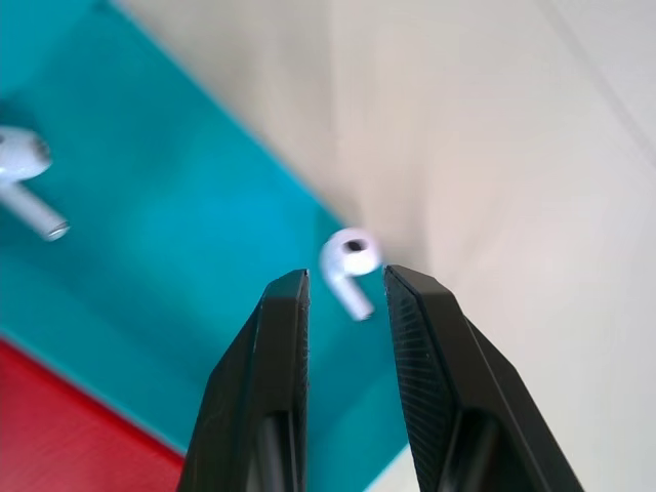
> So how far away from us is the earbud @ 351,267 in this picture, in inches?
That's 5.4 in.
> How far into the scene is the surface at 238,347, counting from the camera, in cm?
The surface at 238,347 sits about 6.9 cm away.
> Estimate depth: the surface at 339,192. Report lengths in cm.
Roughly 15.2 cm from the viewpoint.
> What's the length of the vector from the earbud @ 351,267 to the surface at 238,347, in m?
That's roughly 0.074 m.
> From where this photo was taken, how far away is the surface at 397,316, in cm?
Its depth is about 8.8 cm.
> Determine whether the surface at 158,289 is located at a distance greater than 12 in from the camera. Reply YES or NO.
NO
